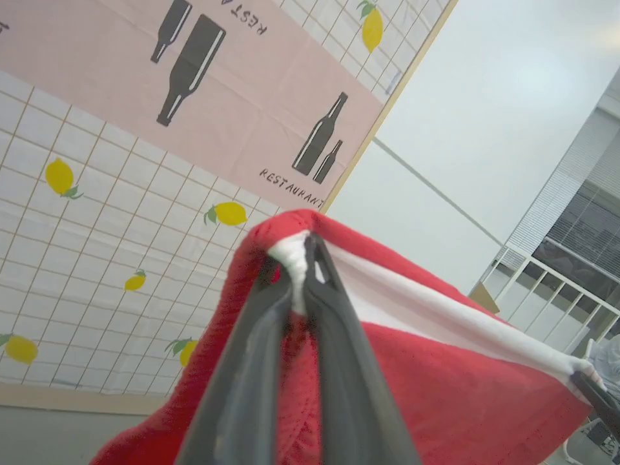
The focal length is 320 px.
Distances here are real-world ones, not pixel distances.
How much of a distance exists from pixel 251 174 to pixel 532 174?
4.183ft

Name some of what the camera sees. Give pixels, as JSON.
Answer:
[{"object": "garment", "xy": [453, 401]}]

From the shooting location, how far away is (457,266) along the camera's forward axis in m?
1.391

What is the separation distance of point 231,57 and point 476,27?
73.9cm

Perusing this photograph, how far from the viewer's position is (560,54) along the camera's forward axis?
1080mm

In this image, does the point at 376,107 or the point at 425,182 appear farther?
the point at 425,182

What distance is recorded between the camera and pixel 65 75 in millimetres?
394

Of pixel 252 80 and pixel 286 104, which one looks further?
pixel 286 104

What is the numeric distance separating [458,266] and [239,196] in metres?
1.124

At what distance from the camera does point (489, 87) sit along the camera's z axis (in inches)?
38.70

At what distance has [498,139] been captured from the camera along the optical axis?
112.2cm

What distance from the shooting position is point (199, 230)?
1.959ft

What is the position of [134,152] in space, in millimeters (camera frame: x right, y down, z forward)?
(-284, -130, 482)

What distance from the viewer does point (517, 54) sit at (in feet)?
3.208

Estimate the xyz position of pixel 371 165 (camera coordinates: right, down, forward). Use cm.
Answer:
(17.2, -19.5, 90.5)

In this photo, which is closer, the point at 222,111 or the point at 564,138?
the point at 222,111

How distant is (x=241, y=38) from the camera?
0.484 meters

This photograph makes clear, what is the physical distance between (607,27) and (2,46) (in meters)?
1.738
